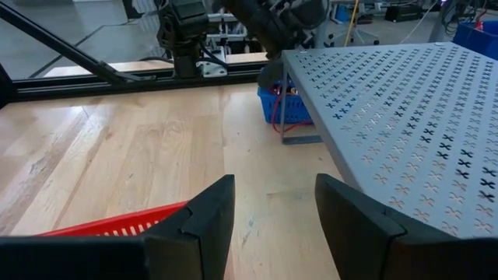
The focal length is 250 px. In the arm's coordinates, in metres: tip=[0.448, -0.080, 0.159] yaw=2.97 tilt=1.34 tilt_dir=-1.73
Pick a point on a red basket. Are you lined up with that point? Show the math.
Red basket: at (127, 225)
Going straight down, the gripper lands: below the image
Error right in the image ≈ -0.121 m
Error up in the image ≈ 0.059 m
Image right, in the arm's axes = (cos(yaw), sin(yaw)) = (cos(2.97), sin(2.97)) = (-0.985, 0.171)
Image up, in the arm's axes = (-sin(yaw), cos(yaw)) = (-0.171, -0.985)
Move = error right × image right + error up × image up = -0.121 × (-0.985, 0.171) + 0.059 × (-0.171, -0.985) = (0.109, -0.079) m
Goal = tip + move = (0.448, -0.080) + (0.109, -0.079) = (0.557, -0.159) m
Distance to move = √(0.109² + (-0.079)²) = 0.135 m
Lined up (within 0.02 m)? 0.135 ≥ 0.02, so no
